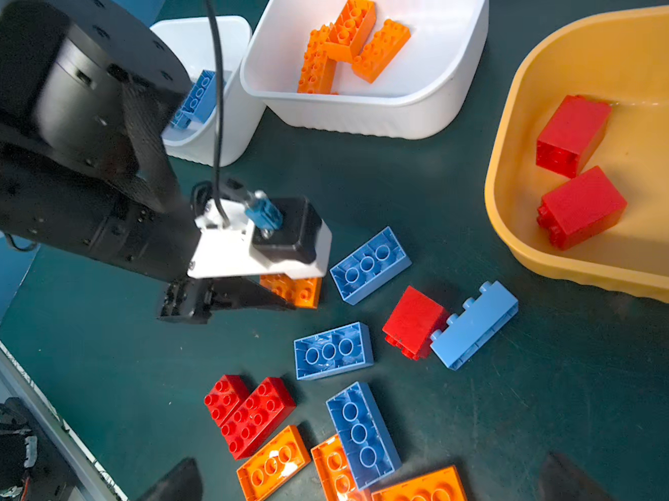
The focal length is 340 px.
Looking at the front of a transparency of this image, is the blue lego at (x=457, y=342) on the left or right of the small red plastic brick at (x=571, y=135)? left
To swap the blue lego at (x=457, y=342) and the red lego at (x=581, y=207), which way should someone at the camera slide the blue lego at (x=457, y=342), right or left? right
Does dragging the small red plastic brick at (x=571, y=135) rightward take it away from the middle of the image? yes
